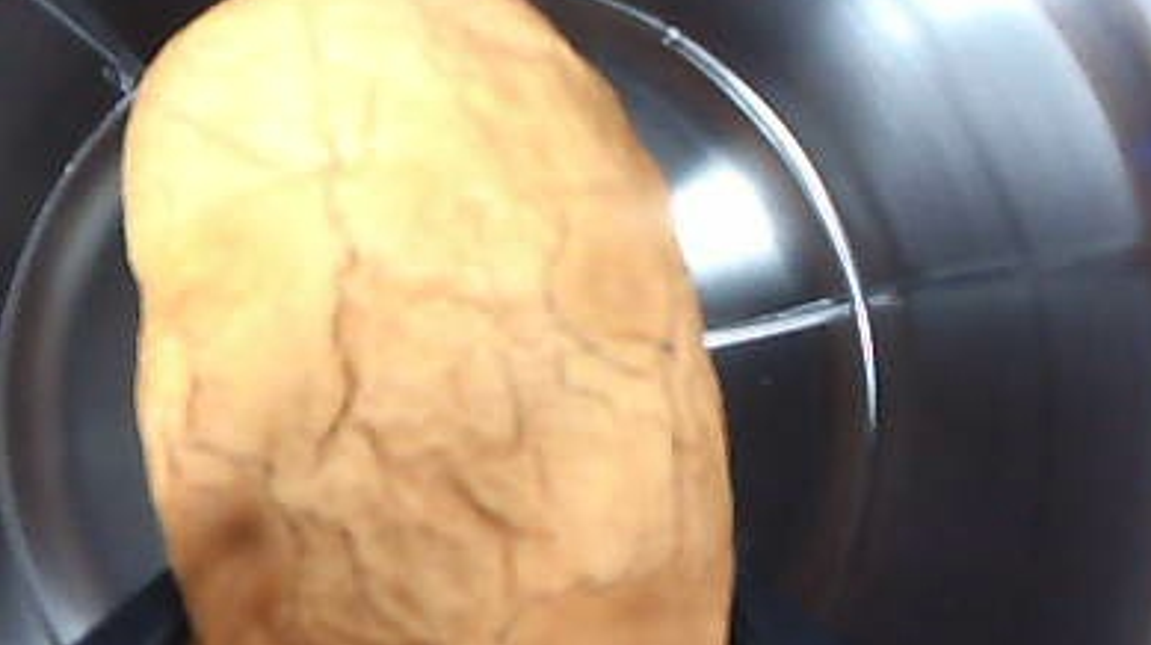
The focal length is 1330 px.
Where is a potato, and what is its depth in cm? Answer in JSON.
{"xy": [433, 424], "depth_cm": 9.6}
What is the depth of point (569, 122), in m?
0.107
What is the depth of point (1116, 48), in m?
0.122
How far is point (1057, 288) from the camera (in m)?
0.139
